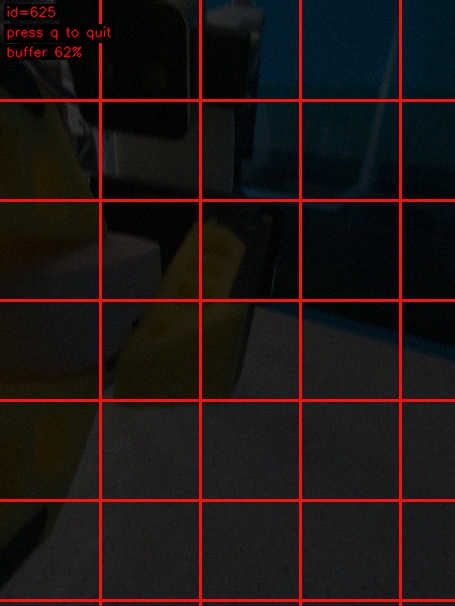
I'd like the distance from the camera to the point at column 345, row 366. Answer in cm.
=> 58.0 centimetres.
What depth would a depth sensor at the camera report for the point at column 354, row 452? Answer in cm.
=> Close to 42.4 centimetres.
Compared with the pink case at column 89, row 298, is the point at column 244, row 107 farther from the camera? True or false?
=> true
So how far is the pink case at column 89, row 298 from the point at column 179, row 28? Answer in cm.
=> That's roughly 8.5 centimetres.
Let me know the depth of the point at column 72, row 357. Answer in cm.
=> The camera is 7.7 centimetres from the point at column 72, row 357.
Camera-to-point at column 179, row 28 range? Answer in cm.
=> Its depth is about 10.6 centimetres.
